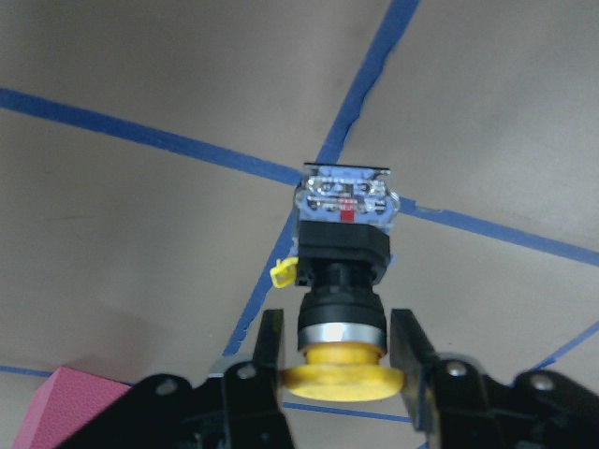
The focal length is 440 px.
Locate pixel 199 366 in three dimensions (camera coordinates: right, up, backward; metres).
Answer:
(-0.080, -0.107, -0.326)

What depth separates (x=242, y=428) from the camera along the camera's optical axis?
0.081 metres

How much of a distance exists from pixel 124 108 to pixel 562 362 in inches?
14.20

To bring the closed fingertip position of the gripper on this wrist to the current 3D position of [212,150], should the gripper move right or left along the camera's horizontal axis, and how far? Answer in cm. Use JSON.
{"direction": "left", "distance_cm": 5.3}

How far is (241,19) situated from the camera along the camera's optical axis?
6.15 inches

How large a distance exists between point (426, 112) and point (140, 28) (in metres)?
0.116

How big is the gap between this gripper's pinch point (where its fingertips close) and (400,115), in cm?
9.3

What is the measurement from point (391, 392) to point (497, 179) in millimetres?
126

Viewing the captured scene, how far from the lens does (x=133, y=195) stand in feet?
0.689

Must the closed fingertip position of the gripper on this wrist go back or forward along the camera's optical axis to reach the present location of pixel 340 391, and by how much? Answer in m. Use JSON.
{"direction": "back", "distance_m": 0.026}

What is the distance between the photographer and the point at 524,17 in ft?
0.523

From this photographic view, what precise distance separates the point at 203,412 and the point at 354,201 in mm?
81

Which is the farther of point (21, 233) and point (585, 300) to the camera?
point (585, 300)

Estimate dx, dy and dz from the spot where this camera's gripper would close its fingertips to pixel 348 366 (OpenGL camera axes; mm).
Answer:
(0, -2, 35)

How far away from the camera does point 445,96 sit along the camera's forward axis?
18.0 centimetres

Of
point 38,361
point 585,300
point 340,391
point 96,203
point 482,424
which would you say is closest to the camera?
point 482,424

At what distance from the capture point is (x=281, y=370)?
129mm

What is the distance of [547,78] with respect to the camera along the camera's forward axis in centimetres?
17.6

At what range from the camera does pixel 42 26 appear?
155 millimetres

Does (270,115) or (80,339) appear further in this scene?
(80,339)

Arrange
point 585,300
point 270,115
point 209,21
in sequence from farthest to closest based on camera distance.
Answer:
point 585,300 → point 270,115 → point 209,21

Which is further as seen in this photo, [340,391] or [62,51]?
[62,51]

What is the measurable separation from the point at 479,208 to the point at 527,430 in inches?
5.66

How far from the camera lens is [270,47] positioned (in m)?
0.163

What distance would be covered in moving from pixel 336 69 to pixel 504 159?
0.092 m

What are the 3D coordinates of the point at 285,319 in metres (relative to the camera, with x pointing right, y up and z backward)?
(-0.014, -0.063, -0.287)

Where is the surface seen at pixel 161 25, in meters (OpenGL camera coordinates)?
(-0.052, 0.071, -0.156)
